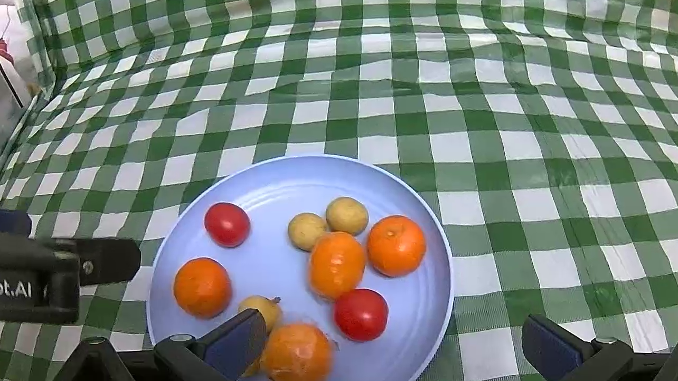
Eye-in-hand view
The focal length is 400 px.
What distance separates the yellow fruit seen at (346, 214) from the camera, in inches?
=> approximately 10.3 inches
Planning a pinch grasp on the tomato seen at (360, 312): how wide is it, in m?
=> approximately 0.031 metres
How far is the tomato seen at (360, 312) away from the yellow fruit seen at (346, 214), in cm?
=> approximately 7.2 centimetres
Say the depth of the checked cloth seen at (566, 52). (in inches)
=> approximately 16.0 inches
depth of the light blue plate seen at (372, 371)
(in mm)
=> approximately 215 millimetres
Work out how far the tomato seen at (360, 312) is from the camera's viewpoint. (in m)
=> approximately 0.216 metres
